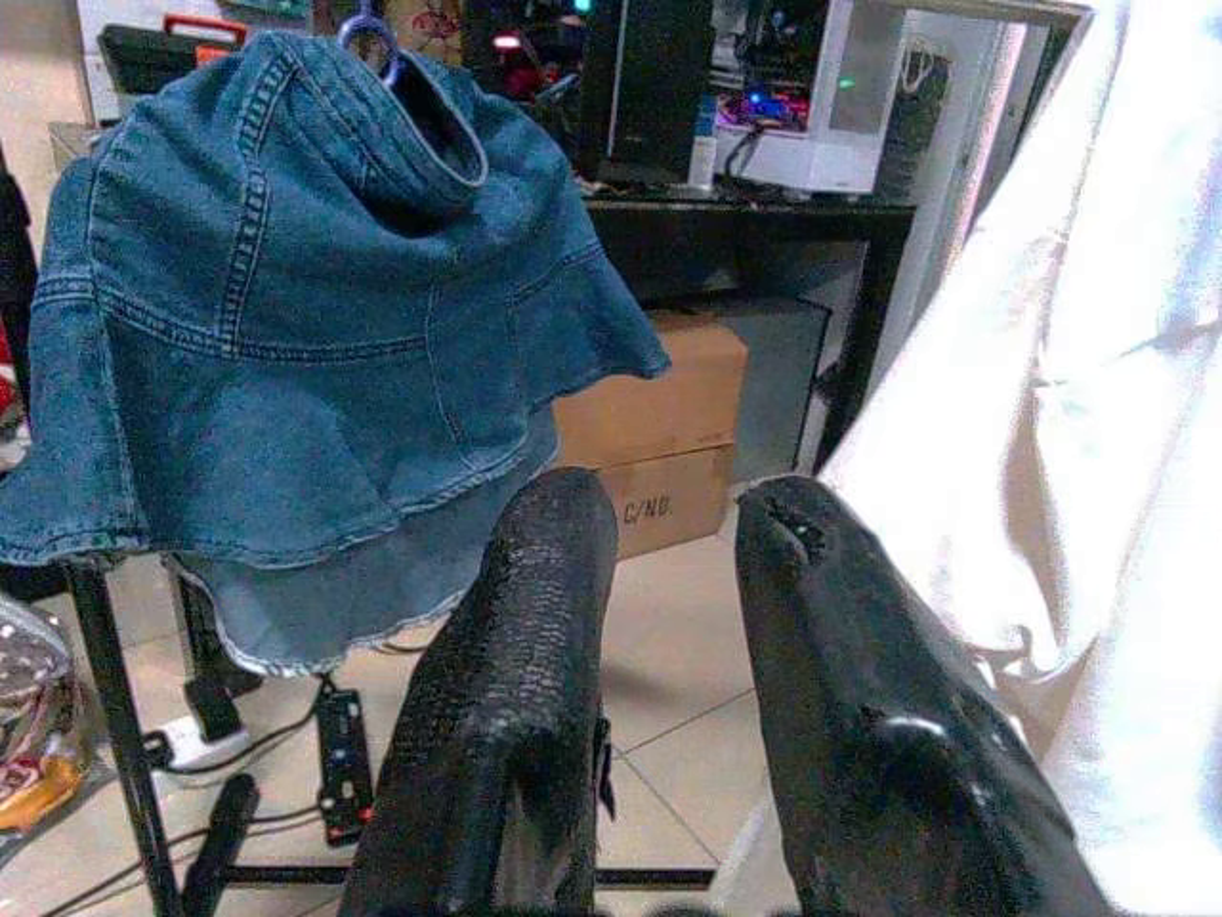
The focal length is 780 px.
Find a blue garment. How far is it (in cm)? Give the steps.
Location: (319, 287)
Edges: (149, 100), (373, 536)
Size in pixels = √((373 − 149)² + (536 − 100)²) = 490 px
Actual size ≈ 27.2 cm
Distance from the camera = focal length × actual size / size in pixels = 780 × 27.2 / 490 = 43.3 cm
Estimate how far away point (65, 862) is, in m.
0.870
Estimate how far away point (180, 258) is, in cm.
39.4
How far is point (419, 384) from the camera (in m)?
0.530
